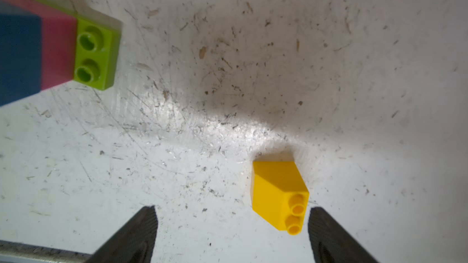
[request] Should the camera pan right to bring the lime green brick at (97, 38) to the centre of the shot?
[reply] No
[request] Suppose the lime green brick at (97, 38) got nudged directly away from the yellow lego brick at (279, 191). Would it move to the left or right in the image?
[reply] Left
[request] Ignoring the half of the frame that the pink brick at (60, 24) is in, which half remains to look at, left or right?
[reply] Right
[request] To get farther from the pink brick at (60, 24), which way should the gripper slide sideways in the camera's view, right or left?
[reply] Right
